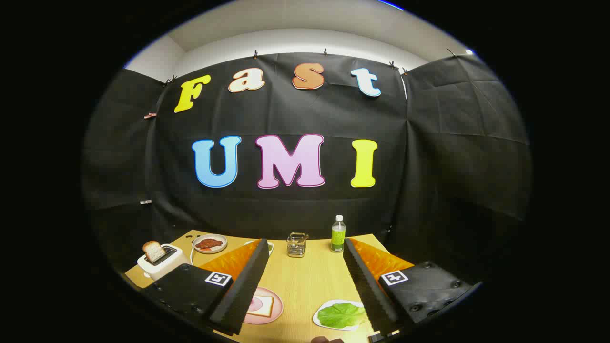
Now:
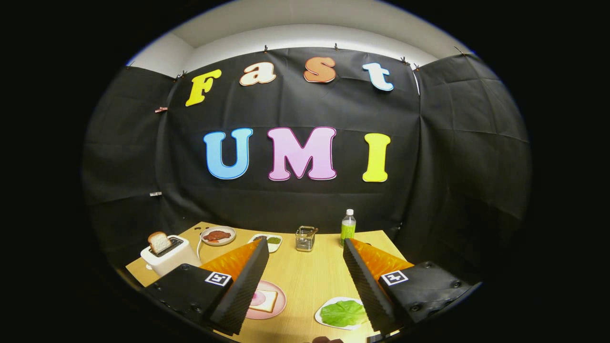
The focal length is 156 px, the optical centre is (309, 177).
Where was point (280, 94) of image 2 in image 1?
[269, 101]
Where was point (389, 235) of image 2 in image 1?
[379, 239]
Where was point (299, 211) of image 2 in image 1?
[289, 218]
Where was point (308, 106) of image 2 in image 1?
[296, 113]
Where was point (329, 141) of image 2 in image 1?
[317, 148]
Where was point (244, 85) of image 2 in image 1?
[232, 92]
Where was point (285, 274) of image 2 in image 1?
[279, 281]
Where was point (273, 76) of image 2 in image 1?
[262, 82]
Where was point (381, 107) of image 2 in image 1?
[369, 113]
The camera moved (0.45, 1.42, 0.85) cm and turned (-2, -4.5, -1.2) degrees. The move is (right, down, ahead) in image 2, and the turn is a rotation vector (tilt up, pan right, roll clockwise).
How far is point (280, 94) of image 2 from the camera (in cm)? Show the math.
In image 1: (269, 101)
Lens distortion: too large to triangulate
Depth by eye ≈ 74.1 cm
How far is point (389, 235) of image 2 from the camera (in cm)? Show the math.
In image 1: (379, 239)
Lens distortion: too large to triangulate
Depth by eye ≈ 89.5 cm
